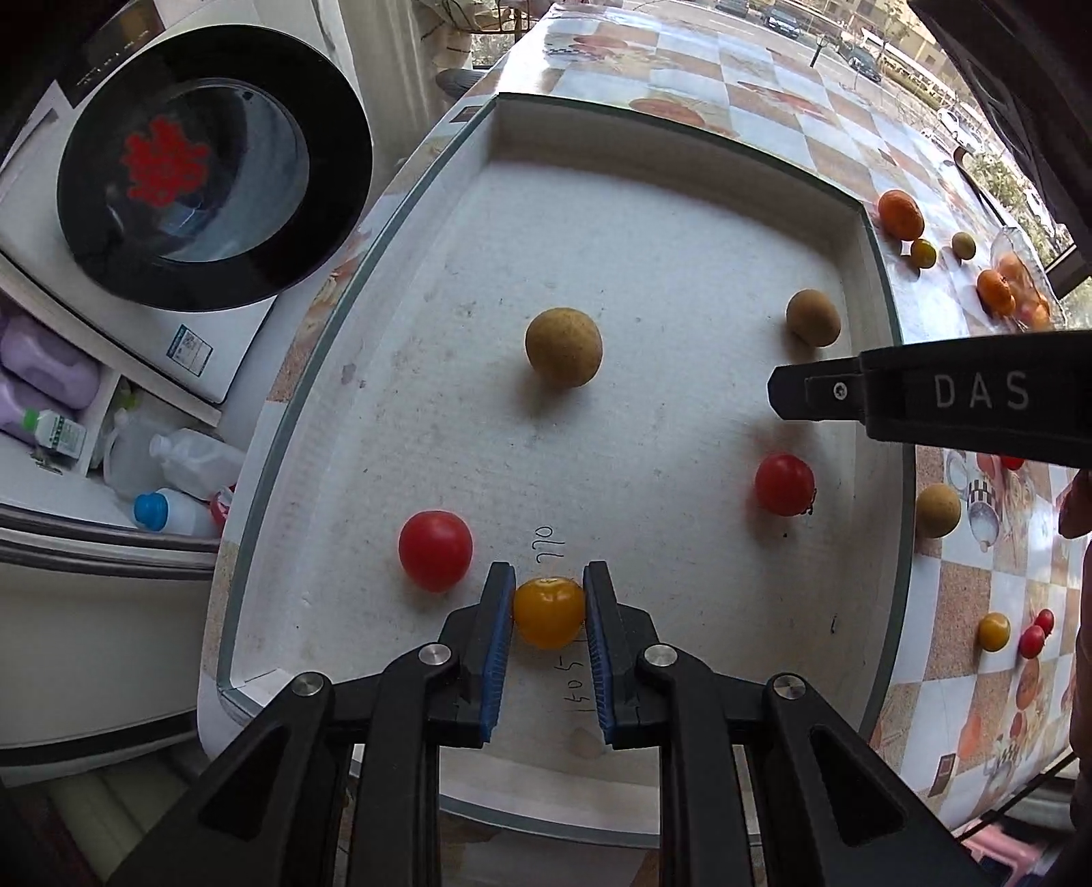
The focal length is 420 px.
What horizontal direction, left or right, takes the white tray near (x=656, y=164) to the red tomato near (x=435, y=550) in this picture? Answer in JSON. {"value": "left"}
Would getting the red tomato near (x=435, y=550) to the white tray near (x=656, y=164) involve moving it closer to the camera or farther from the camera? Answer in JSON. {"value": "farther"}
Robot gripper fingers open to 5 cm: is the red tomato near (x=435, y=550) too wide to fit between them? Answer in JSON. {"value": false}
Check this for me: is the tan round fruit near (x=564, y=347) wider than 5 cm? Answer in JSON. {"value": false}
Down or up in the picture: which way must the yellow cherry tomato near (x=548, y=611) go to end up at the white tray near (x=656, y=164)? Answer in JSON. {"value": "up"}
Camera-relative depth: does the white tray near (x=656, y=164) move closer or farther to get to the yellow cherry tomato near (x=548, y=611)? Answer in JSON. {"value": "closer"}
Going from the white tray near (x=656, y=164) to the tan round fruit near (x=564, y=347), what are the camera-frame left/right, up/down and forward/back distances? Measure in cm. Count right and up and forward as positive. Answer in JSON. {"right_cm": -5.3, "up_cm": -12.7, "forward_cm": -5.3}
